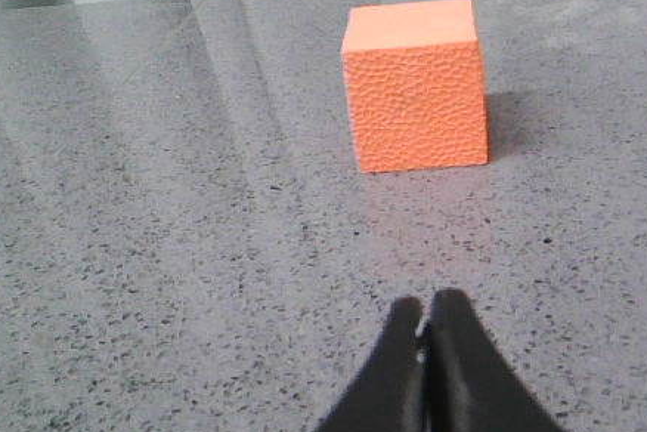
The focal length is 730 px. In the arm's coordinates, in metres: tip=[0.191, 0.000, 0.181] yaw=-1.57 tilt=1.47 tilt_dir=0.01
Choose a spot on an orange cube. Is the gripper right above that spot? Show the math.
Orange cube: at (412, 64)
Where the gripper would land: below the picture
Offset right in the picture ≈ -0.012 m
Offset up in the picture ≈ 0.201 m
Picture right, in the arm's axes = (cos(yaw), sin(yaw)) = (cos(-1.57), sin(-1.57)) = (0.001, -1.000)
Picture up, in the arm's axes = (-sin(yaw), cos(yaw)) = (1.000, 0.001)
Move = offset right · picture right + offset up · picture up = -0.012 · (0.001, -1.000) + 0.201 · (1.000, 0.001) = (0.201, 0.012) m
Goal = tip + move = (0.191, 0.000) + (0.201, 0.012) = (0.392, 0.012) m
Distance to move = √(0.201² + 0.012²) = 0.201 m
Lined up (within 0.02 m)? 0.201 ≥ 0.02, so no
